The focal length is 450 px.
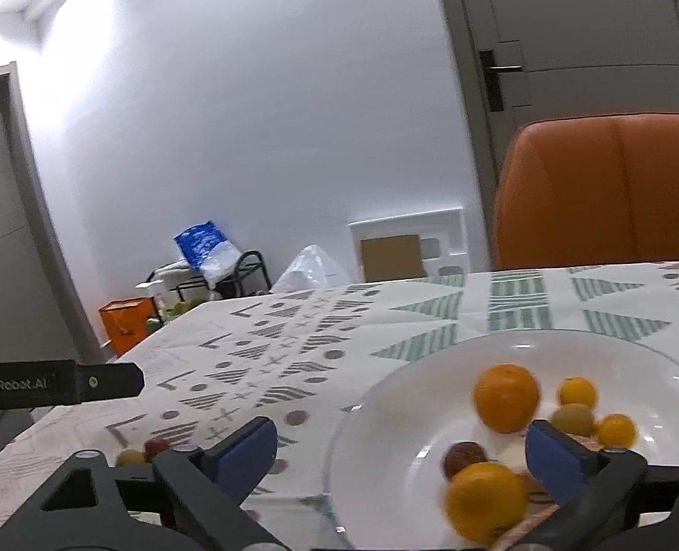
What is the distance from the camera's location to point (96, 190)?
2.404 meters

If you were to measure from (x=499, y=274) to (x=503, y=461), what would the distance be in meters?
0.298

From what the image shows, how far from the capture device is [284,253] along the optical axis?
205.3 centimetres

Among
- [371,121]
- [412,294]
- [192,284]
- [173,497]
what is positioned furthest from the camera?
[192,284]

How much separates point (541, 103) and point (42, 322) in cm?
290.4

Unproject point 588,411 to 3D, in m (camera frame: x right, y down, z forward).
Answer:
(0.135, 0.073, 0.214)

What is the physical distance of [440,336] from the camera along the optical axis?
387 millimetres

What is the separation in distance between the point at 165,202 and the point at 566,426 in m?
2.312

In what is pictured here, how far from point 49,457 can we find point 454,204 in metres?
1.576

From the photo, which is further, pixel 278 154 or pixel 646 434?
pixel 278 154

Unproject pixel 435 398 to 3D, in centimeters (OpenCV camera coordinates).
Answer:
(6.0, 7.8, 27.6)

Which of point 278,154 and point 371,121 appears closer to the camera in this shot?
point 371,121

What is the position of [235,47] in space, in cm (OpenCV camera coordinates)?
(-47.7, -99.7, 178.1)

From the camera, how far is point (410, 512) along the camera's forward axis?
207mm

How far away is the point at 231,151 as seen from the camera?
77.73 inches

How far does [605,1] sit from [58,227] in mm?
3024

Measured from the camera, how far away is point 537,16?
1309 millimetres

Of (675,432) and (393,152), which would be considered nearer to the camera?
(675,432)

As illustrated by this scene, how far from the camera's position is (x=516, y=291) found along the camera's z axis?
1.425 feet

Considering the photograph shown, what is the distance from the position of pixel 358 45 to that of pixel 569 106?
820 mm

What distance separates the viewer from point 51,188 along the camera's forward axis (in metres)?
2.405

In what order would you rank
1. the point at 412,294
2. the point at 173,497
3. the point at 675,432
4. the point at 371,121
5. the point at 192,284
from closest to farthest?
the point at 173,497 < the point at 675,432 < the point at 412,294 < the point at 371,121 < the point at 192,284

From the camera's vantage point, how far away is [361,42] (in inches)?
62.58
